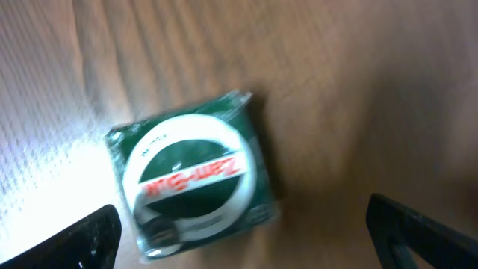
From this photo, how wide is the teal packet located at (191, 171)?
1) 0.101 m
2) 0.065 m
2)
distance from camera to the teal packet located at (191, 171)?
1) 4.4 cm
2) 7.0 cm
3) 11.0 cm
3)
